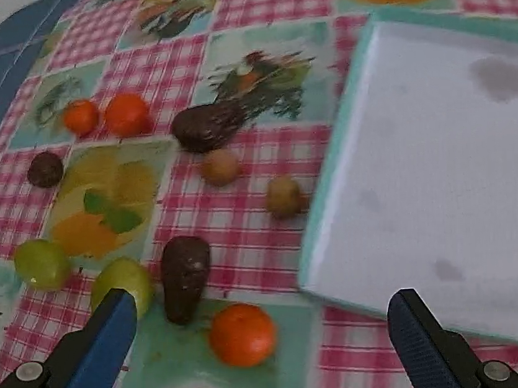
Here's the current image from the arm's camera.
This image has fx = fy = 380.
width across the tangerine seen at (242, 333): 3.6 cm
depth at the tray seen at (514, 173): 21.1 cm
